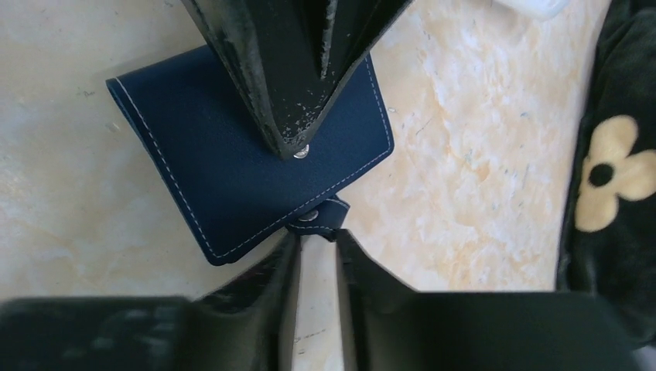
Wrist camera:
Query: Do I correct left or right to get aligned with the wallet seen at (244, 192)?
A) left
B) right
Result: A
